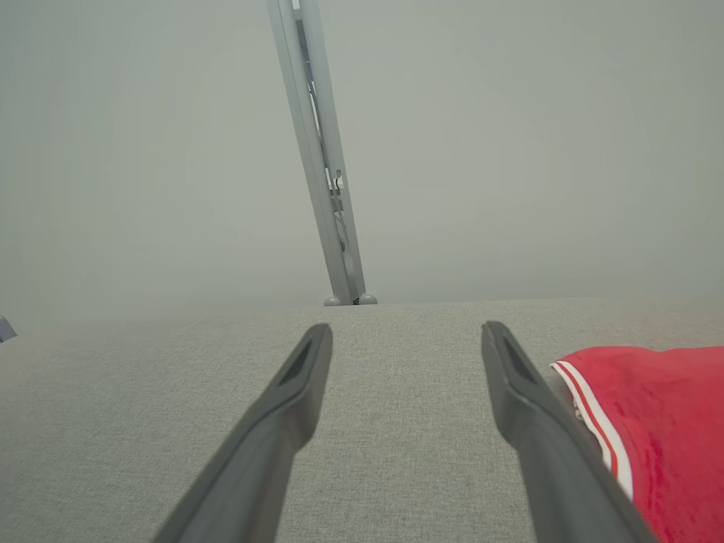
(1) Which is closest to the camera between the surface at x=443, y=94 and the surface at x=85, y=464?
(A) the surface at x=85, y=464
(B) the surface at x=443, y=94
Solution: A
(2) What's the depth to the surface at x=464, y=414?
(A) 284mm
(B) 83mm
(C) 154mm
(D) 45mm
Solution: A
(3) Seen from the camera, which is farther off, the surface at x=191, y=218 or the surface at x=574, y=89?
(A) the surface at x=191, y=218
(B) the surface at x=574, y=89
Solution: A
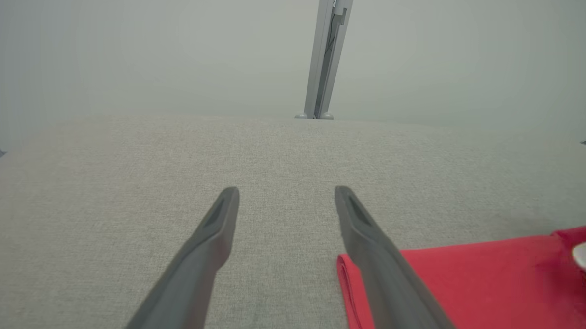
(4) Which is closest to the camera between the garment near x=468, y=283 and the surface at x=319, y=16?
(A) the garment near x=468, y=283
(B) the surface at x=319, y=16
Solution: A
(5) What's the depth to the surface at x=450, y=204?
(A) 186mm
(B) 131mm
(C) 263mm
(D) 374mm
Solution: C
(6) Seen from the camera, which is farther off, the surface at x=413, y=255 or the surface at x=556, y=139?
(A) the surface at x=556, y=139
(B) the surface at x=413, y=255
Solution: A
